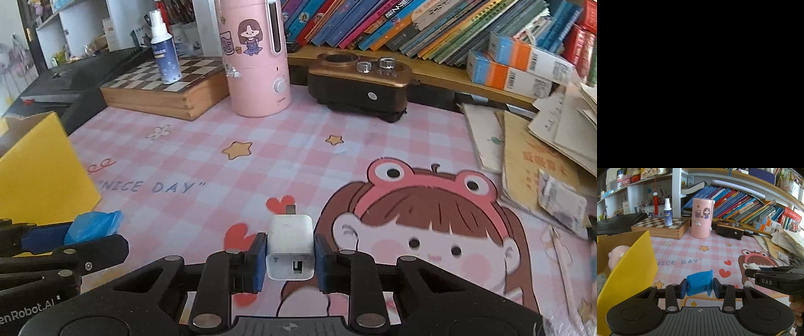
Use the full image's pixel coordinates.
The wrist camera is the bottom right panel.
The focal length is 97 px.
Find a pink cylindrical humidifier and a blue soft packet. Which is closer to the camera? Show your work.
Pink cylindrical humidifier: pixel (702, 218), depth ≈ 34.0 cm
Blue soft packet: pixel (699, 284), depth ≈ 13.2 cm
Comparison: 13.2 < 34.0
Closer: blue soft packet
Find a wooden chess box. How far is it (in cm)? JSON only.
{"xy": [661, 227], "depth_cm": 35.9}
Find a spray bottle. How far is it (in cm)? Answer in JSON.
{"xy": [668, 212], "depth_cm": 33.4}
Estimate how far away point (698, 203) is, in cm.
30.8
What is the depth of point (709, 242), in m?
0.379
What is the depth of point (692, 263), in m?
0.279
